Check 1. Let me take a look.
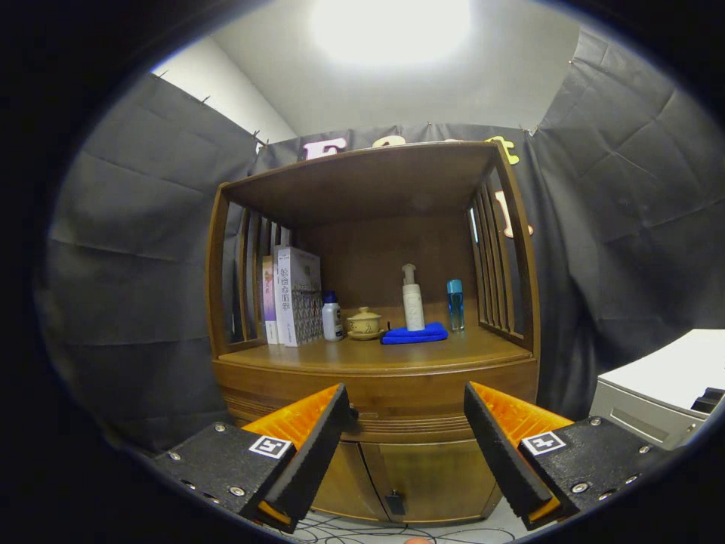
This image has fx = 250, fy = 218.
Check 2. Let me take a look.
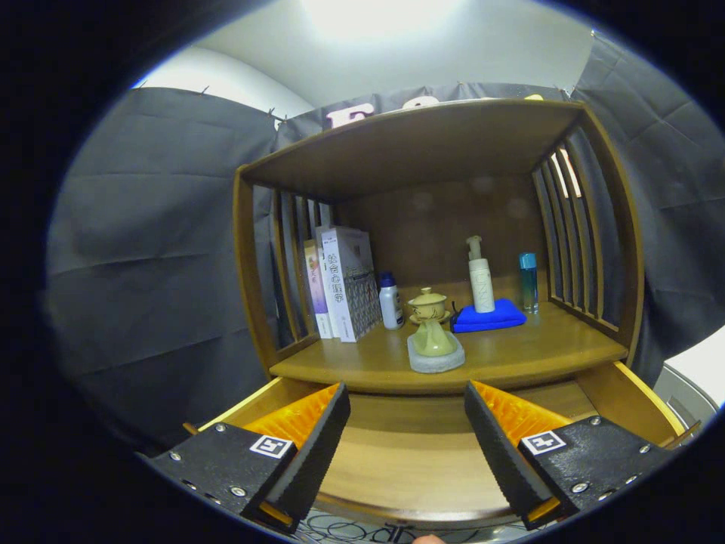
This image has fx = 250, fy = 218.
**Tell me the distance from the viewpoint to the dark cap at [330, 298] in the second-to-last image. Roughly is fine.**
23 in.

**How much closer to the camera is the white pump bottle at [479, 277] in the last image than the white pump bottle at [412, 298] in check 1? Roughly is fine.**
4 in.

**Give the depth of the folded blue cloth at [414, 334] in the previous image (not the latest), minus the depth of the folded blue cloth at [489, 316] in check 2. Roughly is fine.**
3 in.

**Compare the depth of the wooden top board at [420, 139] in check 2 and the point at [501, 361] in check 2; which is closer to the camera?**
The point at [501, 361] in check 2.

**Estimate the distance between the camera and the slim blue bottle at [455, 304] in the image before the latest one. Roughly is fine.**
21 in.

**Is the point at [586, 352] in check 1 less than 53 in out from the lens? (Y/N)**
Y.

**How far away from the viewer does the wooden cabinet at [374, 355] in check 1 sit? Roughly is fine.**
16 in.

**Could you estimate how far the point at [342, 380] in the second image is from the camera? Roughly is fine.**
12 in.

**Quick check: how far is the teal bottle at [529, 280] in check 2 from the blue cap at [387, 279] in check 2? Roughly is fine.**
12 in.

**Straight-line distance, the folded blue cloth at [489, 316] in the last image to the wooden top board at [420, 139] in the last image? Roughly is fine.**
15 in.

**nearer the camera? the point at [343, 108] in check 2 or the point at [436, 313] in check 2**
The point at [436, 313] in check 2.

